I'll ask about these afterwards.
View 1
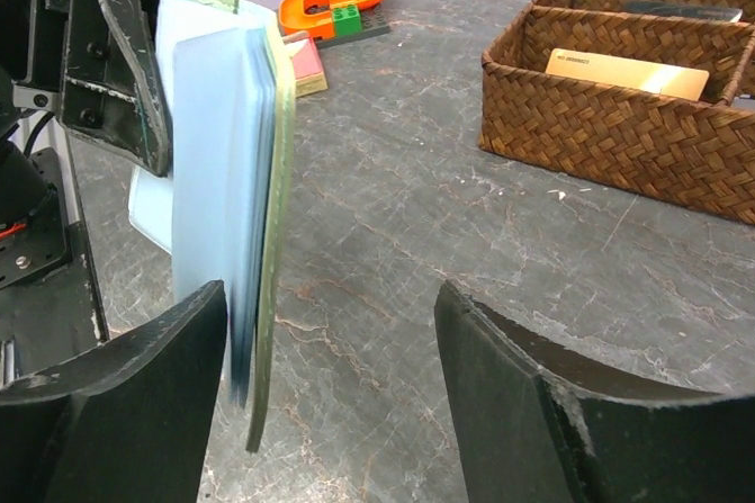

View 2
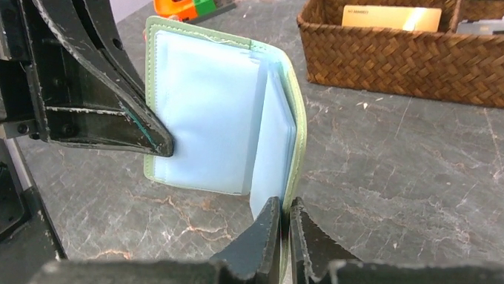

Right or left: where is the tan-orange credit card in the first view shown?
right
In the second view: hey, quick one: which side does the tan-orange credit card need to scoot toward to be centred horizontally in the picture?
left
